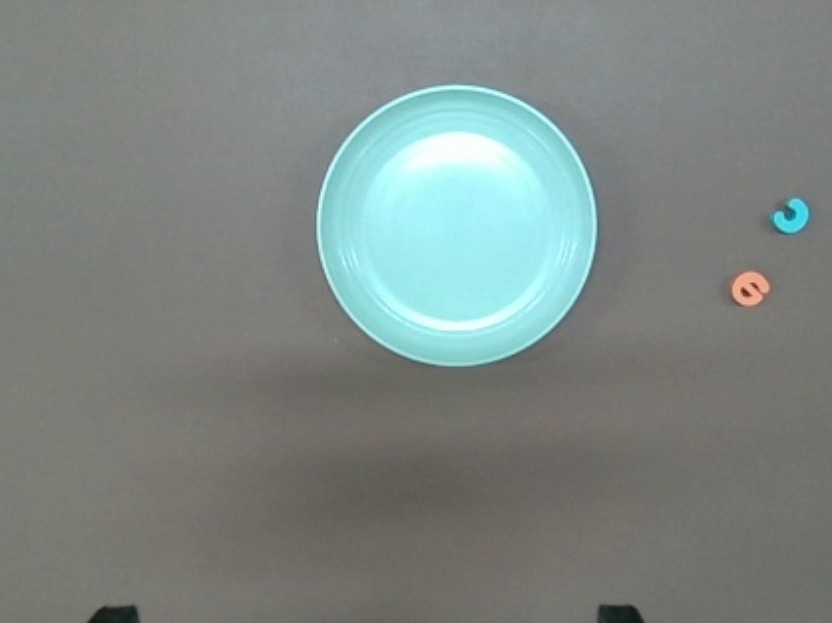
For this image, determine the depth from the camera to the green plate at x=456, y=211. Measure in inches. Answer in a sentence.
In camera coordinates, the green plate at x=456, y=211 has a depth of 22.1 in.
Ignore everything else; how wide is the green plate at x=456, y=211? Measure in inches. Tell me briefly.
In reality, the green plate at x=456, y=211 is 7.7 in wide.
